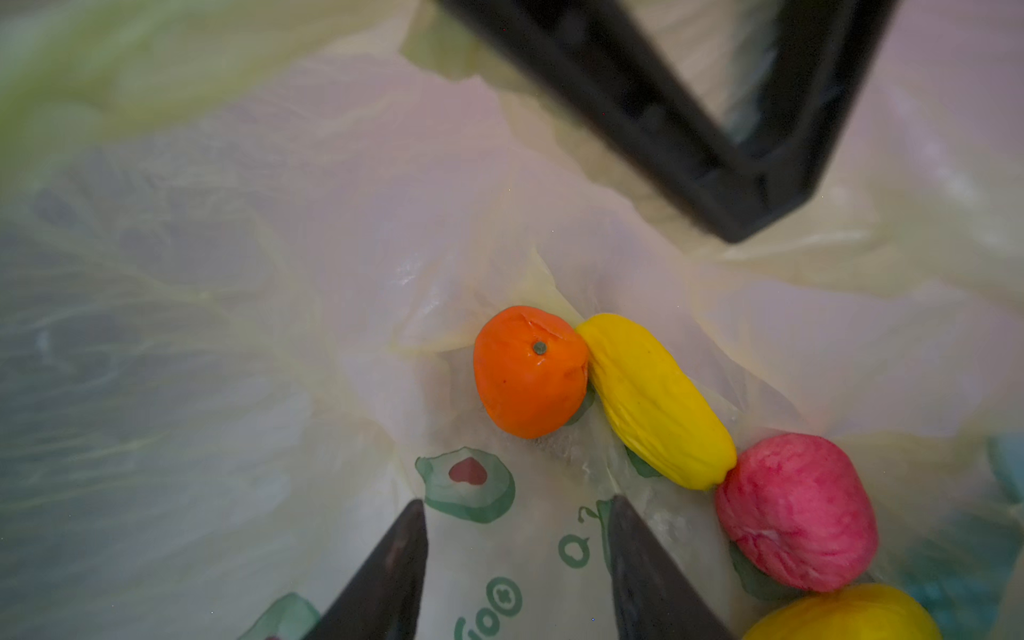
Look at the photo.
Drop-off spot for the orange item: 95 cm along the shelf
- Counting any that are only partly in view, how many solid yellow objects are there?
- There are two yellow objects.
- How much is the width of the round glossy orange fruit located at (529, 371) in inches?
- approximately 3 inches
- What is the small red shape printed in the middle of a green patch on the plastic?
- A heart
- Determine whether the red heart located at (468, 470) or the pink-red ball located at (795, 512) is closer to the camera.
- the pink-red ball
- How far away from the viewer does the long yellow fruit located at (656, 399) sit in inches?
- approximately 8 inches
- Along the viewing direction, how far away is the round glossy orange fruit located at (529, 371) in inches?
- approximately 8 inches
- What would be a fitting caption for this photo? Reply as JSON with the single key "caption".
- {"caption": "Brightly coloured fruit-like objects on a pale printed plastic sheet"}
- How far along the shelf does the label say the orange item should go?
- It should go 95 cm along the shelf.
